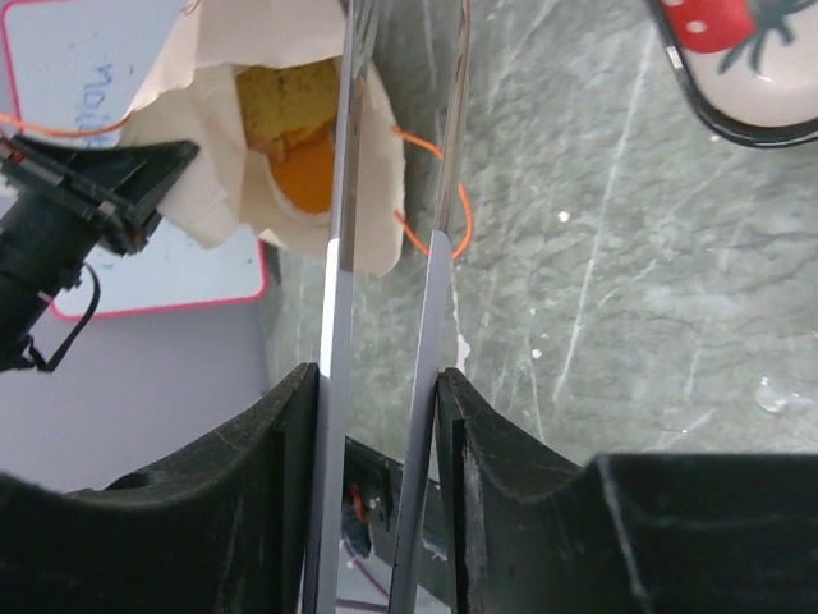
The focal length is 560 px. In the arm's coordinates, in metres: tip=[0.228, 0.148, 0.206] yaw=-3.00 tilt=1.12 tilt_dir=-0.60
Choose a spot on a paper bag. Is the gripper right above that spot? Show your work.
Paper bag: pixel (231, 35)
Where the gripper would land: (755, 293)
Offset right in the picture ≈ -0.289 m
Offset up in the picture ≈ 0.150 m
Picture right, in the arm's axes = (cos(yaw), sin(yaw)) = (cos(-3.00), sin(-3.00)) = (-0.990, -0.141)
Picture up, in the arm's axes = (-sin(yaw), cos(yaw)) = (0.141, -0.990)
Move = offset right × picture right + offset up × picture up = -0.289 × (-0.990, -0.141) + 0.150 × (0.141, -0.990) = (0.307, -0.108) m
Target = tip + move = (0.228, 0.148) + (0.307, -0.108) = (0.535, 0.040) m
Distance to move = √(0.307² + (-0.108)²) = 0.325 m
Lined up (within 0.02 m)? 0.325 ≥ 0.02, so no
